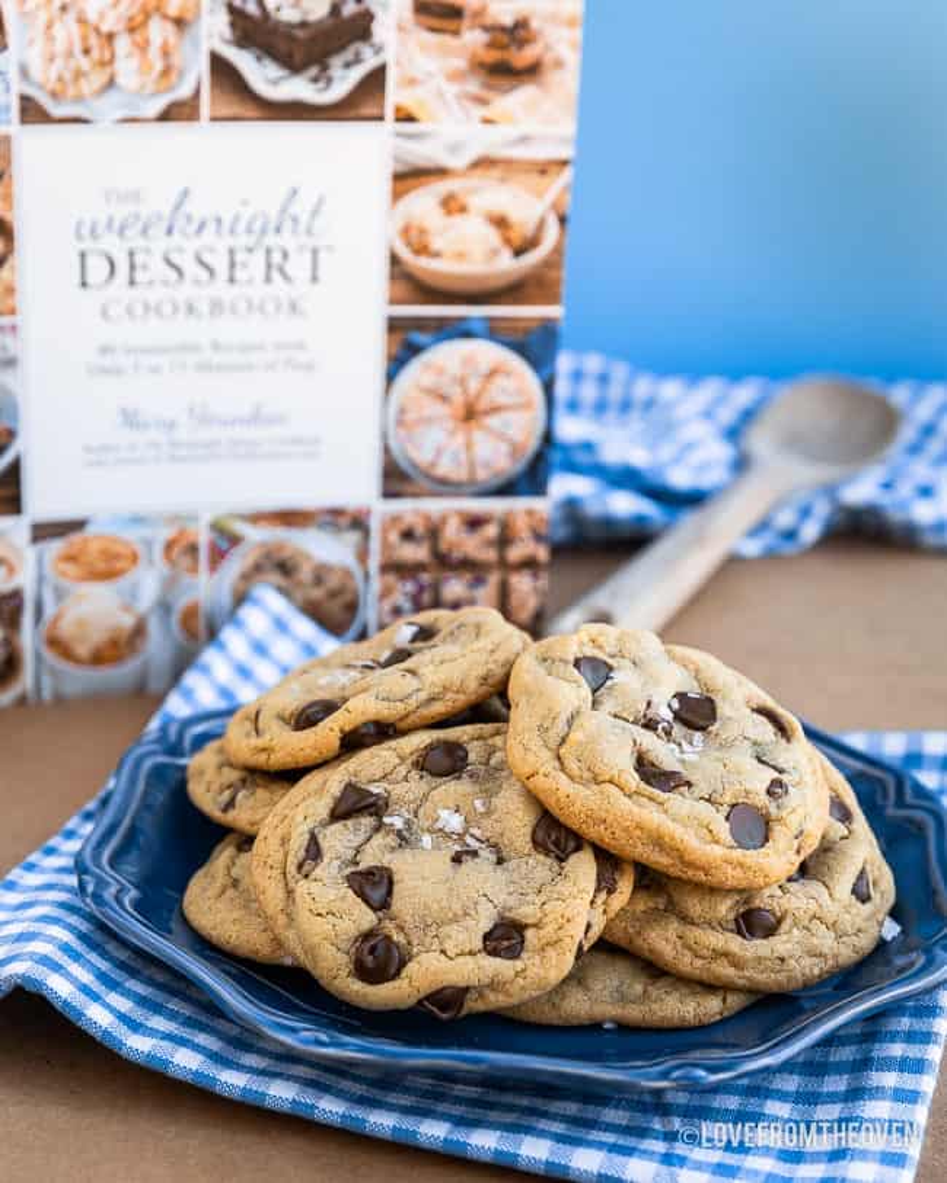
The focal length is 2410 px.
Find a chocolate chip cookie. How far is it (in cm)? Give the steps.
Position in the image: (439, 877)
Edge pixels: (264, 831), (605, 915)
Size in pixels = sqrt((605 - 264)^2 + (915 - 831)^2) = 351 px
Physical size: about 8.2 cm
Distance = focal length * physical size / size in pixels = 2410 * 8.2 / 351 = 56.3 cm
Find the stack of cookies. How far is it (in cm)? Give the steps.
Position in the image: (533, 829)
Edge pixels: (190, 794), (889, 870)
Size in pixels = sqrt((889 - 190)^2 + (870 - 794)^2) = 703 px
Physical size: about 16.7 cm
Distance = focal length * physical size / size in pixels = 2410 * 16.7 / 703 = 57.3 cm
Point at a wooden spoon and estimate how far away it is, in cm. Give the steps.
Position in the image: (769, 477)
Edge pixels: (551, 631), (874, 392)
Size in pixels = sqrt((874 - 551)^2 + (631 - 392)^2) = 402 px
Physical size: about 14.7 cm
Distance = focal length * physical size / size in pixels = 2410 * 14.7 / 402 = 88.1 cm
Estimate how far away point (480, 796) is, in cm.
57.9
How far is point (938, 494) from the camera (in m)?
0.909
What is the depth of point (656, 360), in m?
1.034
